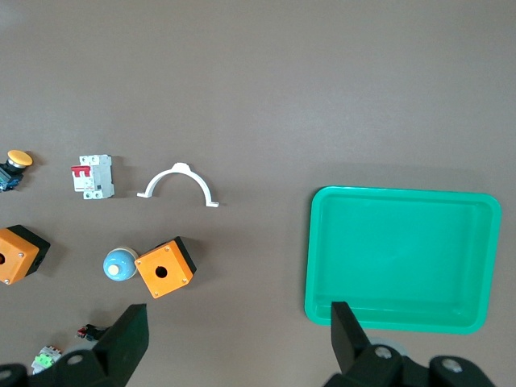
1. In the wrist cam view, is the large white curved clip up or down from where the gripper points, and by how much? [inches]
up by 2.3 inches
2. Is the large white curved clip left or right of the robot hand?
left
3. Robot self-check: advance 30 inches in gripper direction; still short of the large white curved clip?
no
